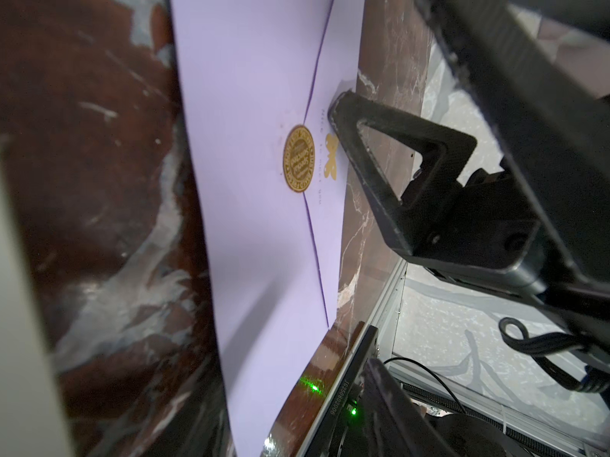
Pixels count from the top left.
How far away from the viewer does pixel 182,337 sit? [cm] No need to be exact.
That's 8 cm.
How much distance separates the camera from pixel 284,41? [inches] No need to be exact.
3 in, roughly.
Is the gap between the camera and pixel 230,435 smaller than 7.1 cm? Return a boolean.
False
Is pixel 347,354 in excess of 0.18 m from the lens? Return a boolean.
True
